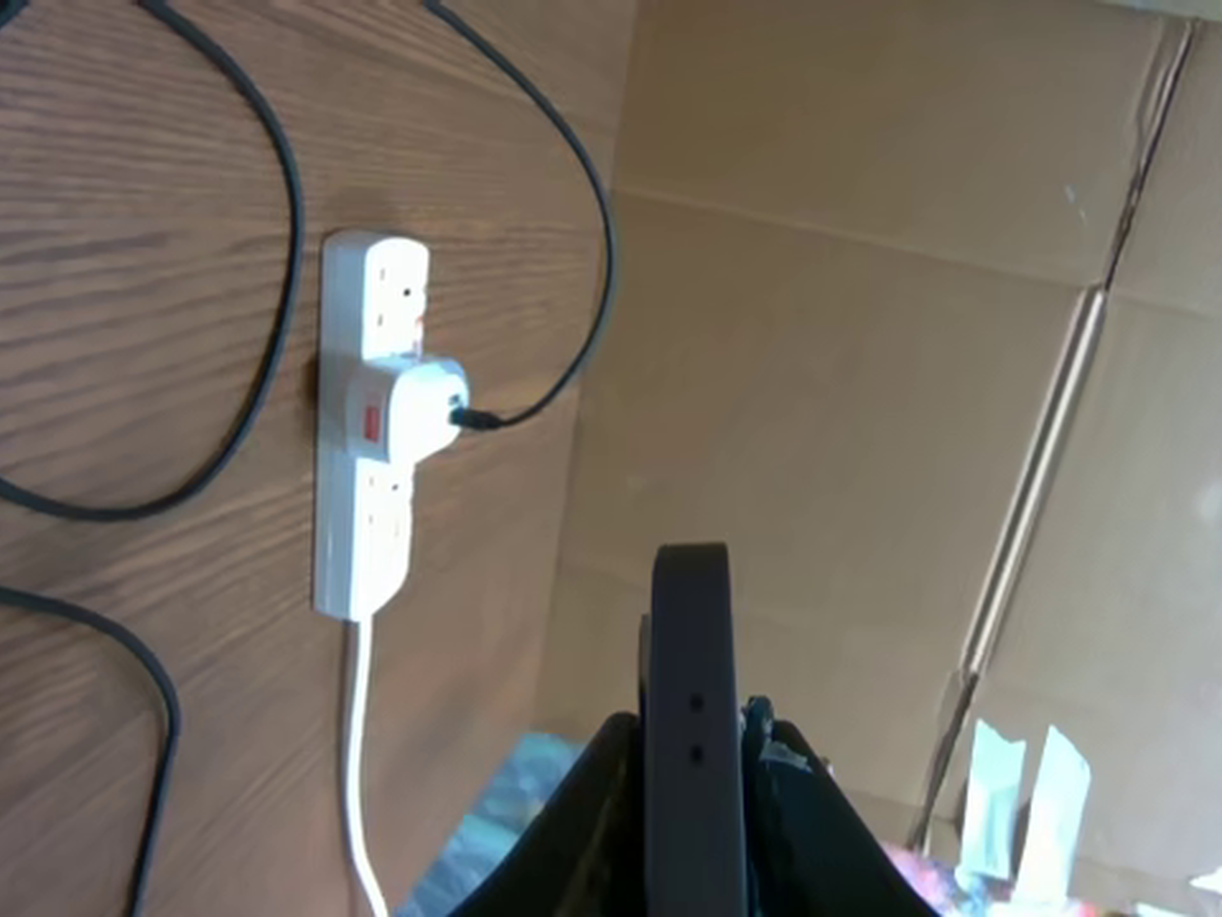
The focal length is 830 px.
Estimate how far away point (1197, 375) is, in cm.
69.3
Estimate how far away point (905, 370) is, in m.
0.739
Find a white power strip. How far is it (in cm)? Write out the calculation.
Position in the image: (393, 390)
Edges: (319, 425), (457, 429)
Span in pixels = sqrt((457 - 319)^2 + (429 - 425)^2) = 138 px
Real span: about 6.6 cm
Depth = focal length * real span / span in pixels = 830 * 6.6 / 138 = 39.7 cm
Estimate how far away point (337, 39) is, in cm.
36.4
